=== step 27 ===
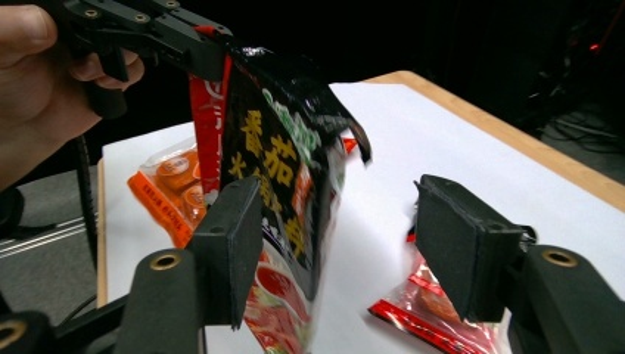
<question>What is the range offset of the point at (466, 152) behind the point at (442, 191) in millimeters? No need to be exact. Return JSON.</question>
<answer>{"estimate_mm": 343}</answer>
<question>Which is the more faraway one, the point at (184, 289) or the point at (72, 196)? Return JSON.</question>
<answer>{"estimate": "point at (72, 196)"}</answer>
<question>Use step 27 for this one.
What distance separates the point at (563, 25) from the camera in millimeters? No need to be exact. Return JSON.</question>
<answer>{"estimate_mm": 1394}</answer>
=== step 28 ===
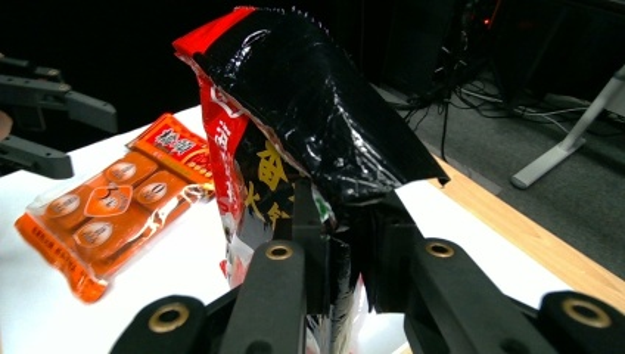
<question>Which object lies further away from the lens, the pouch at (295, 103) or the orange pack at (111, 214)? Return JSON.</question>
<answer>{"estimate": "orange pack"}</answer>
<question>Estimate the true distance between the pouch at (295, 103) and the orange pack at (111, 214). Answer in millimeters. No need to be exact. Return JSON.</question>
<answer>{"estimate_mm": 396}</answer>
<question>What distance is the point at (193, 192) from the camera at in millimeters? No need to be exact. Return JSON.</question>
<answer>{"estimate_mm": 430}</answer>
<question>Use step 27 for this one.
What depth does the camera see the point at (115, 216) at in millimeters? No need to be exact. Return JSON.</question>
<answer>{"estimate_mm": 369}</answer>
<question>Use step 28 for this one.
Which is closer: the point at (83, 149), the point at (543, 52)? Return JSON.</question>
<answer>{"estimate": "point at (83, 149)"}</answer>
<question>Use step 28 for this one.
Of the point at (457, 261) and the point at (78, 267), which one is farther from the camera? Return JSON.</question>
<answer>{"estimate": "point at (78, 267)"}</answer>
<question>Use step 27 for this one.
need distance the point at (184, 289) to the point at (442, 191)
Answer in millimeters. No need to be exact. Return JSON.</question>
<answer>{"estimate_mm": 68}</answer>
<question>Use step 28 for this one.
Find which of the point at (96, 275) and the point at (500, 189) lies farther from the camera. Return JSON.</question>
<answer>{"estimate": "point at (500, 189)"}</answer>
